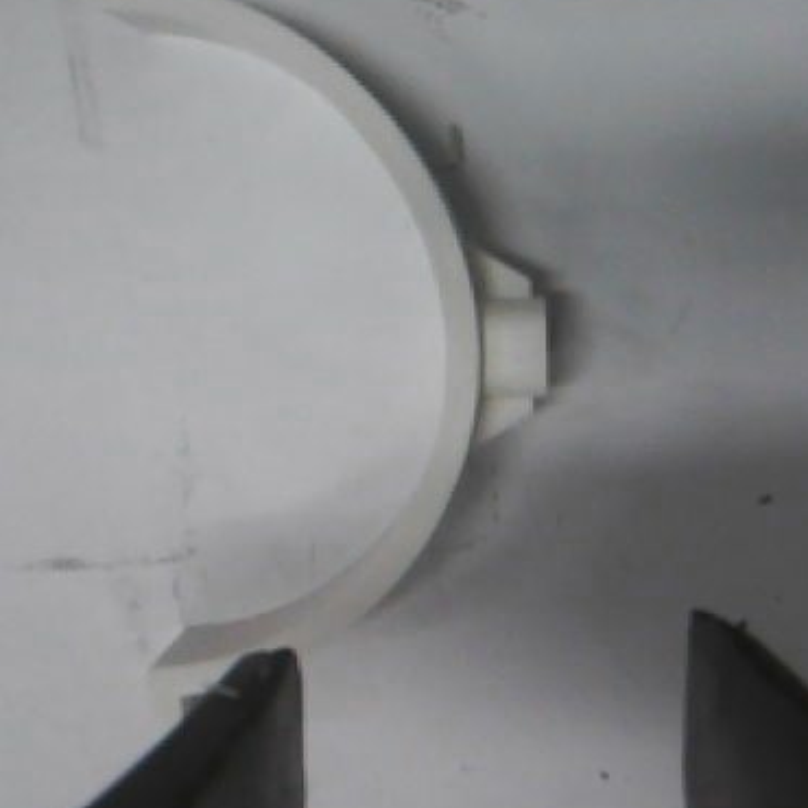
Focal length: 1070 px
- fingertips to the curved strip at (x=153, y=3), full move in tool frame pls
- 0.061 m to the left, then 0.074 m up, then 0.105 m forward
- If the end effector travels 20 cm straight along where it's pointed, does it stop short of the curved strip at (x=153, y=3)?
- No
